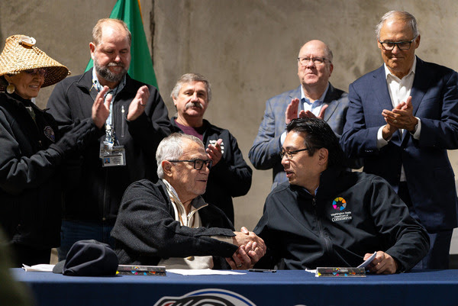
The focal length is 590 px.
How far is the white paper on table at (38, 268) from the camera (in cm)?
207.2
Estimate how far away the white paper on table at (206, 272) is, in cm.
220.4
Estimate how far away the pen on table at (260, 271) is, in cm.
235.9
